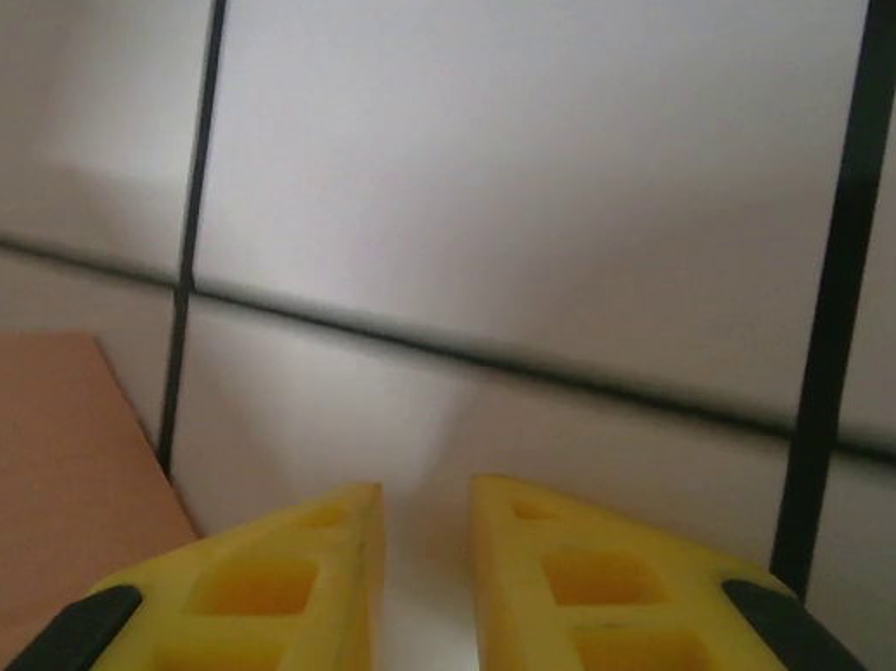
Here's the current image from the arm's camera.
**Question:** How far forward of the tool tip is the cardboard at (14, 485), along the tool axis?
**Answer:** 9mm.

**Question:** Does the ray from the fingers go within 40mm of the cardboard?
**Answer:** No.

